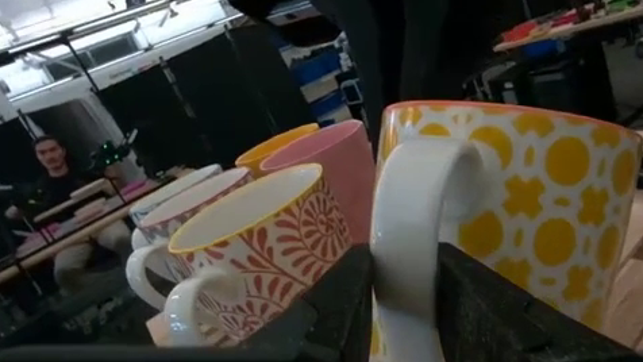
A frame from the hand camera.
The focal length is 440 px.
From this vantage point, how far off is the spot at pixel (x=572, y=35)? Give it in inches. Maybe 102 inches.
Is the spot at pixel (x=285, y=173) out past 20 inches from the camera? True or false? False.
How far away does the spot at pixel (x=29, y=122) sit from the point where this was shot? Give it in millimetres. Somewhere near 3446 millimetres.
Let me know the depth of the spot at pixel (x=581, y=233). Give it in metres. The camera is 0.11 metres from the spot at pixel (x=581, y=233).
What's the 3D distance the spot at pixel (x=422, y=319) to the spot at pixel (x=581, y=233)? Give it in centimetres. They're about 5 centimetres apart.
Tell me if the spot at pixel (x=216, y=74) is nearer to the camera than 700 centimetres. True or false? True.
